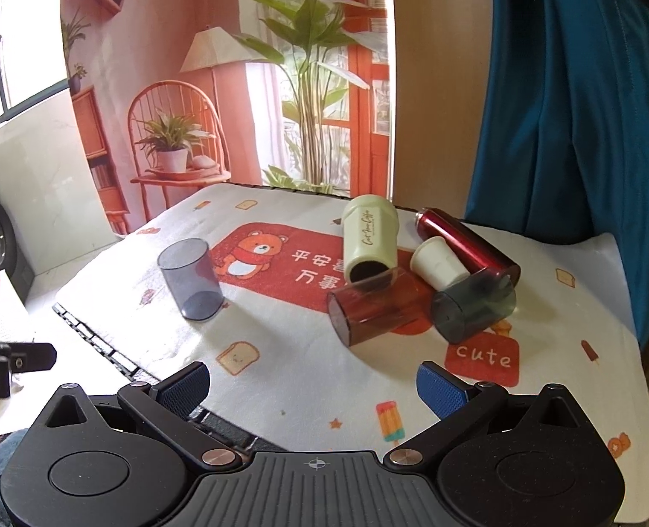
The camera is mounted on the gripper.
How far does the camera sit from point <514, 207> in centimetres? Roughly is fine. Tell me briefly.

Roughly 51 cm.

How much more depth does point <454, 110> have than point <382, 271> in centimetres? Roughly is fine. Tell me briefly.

by 16 cm

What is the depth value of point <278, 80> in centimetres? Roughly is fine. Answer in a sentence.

The depth is 72 cm.

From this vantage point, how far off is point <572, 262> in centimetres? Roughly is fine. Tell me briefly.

Approximately 45 cm.

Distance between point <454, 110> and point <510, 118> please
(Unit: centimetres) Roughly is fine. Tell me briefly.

~15 cm

